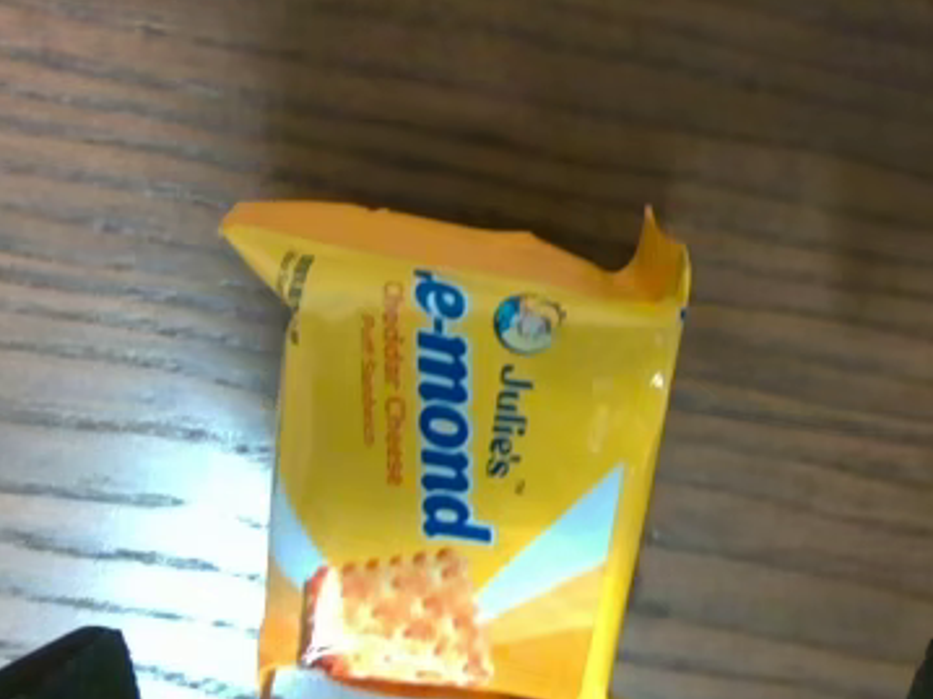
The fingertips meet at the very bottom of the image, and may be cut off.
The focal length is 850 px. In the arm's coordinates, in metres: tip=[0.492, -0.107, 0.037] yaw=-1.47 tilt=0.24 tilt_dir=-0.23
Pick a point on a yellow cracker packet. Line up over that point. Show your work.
Yellow cracker packet: at (458, 500)
Where the gripper would land: (498, 608)
Gap right in the picture ~ -0.005 m
Gap up in the picture ~ 0.016 m
Picture right, in the arm's axes = (cos(yaw), sin(yaw)) = (cos(-1.47), sin(-1.47)) = (0.101, -0.995)
Picture up, in the arm's axes = (-sin(yaw), cos(yaw)) = (0.995, 0.101)
Move = gap right * picture right + gap up * picture up = -0.005 * (0.101, -0.995) + 0.016 * (0.995, 0.101) = (0.015, 0.007) m
Target = tip + move = (0.492, -0.107) + (0.015, 0.007) = (0.507, -0.100) m
Length of the move = sqrt(0.015**2 + 0.007**2) = 0.017 m
Lined up to begin with (within 0.02 m)? 0.017 < 0.02, so yes
